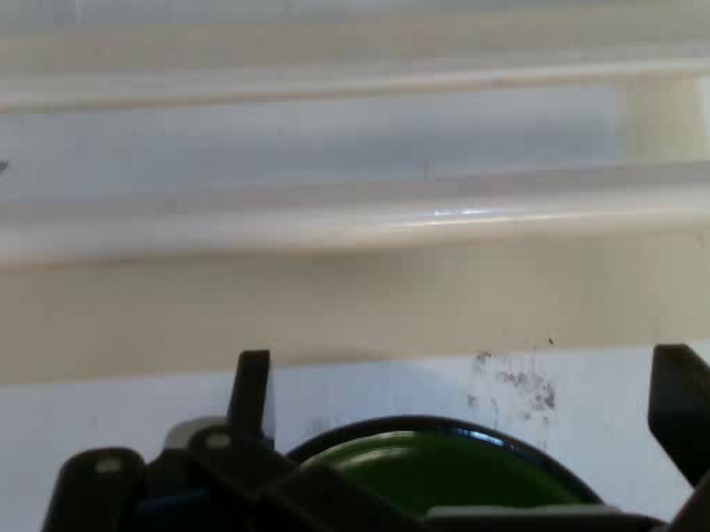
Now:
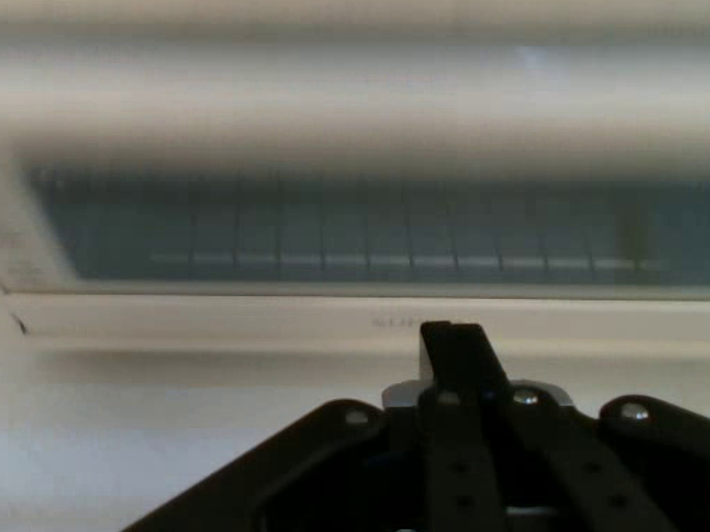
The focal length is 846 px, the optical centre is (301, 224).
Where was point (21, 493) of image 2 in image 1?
out of view
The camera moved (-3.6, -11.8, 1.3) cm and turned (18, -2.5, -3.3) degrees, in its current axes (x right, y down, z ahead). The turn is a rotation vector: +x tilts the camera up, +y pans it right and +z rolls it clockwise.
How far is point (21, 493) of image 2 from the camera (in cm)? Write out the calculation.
In image 1: out of view, so can't triangulate
Depth by eye ≈ 43.4 cm
